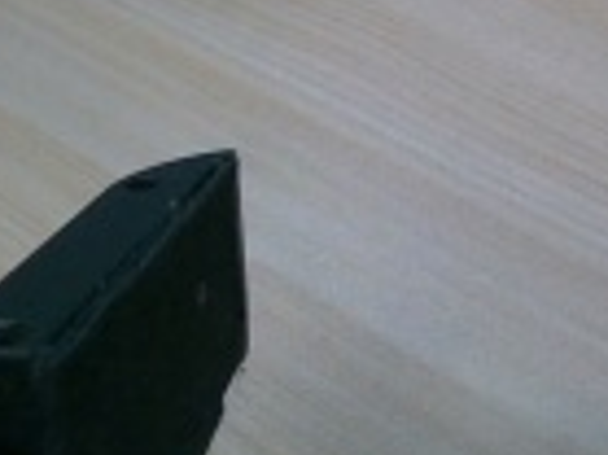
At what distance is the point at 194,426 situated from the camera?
0.093 meters

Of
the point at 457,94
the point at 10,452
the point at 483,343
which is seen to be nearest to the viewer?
the point at 10,452

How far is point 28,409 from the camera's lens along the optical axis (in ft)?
0.234

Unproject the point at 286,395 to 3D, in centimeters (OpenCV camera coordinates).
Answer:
(-0.2, 2.4, 14.6)

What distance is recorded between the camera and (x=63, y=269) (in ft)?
0.267

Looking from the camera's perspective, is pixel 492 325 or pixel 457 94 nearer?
pixel 492 325

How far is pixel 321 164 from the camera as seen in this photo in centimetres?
16.8

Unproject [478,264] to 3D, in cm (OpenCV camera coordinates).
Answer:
(2.8, 0.6, 15.0)

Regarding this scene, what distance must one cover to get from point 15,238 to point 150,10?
5.4cm

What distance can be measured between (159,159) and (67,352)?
0.106m

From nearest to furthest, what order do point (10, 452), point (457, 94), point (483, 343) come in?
1. point (10, 452)
2. point (483, 343)
3. point (457, 94)

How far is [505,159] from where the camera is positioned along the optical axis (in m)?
0.161

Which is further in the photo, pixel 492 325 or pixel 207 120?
pixel 207 120

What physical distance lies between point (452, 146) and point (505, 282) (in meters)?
0.029

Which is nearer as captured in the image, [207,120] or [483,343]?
[483,343]

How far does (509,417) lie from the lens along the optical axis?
0.136 metres

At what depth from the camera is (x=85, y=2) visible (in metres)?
0.202

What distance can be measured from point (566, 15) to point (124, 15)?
88mm

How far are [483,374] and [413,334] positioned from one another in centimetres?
1.3

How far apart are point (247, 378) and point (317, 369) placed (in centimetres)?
1.0

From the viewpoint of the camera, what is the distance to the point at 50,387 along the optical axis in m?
0.071

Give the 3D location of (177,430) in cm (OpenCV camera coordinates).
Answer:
(-1.0, 1.7, 8.9)

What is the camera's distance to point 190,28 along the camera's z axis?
0.192 meters
